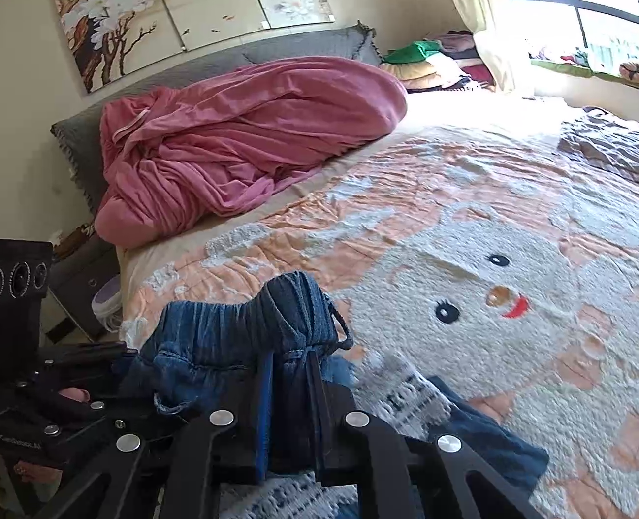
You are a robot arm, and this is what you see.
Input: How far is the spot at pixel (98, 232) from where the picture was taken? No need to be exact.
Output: around 63 cm
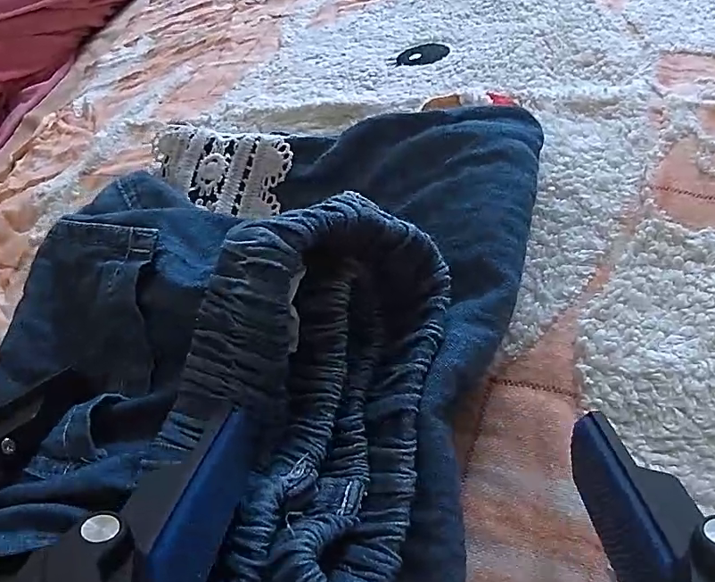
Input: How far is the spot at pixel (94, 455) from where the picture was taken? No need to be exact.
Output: around 13 cm
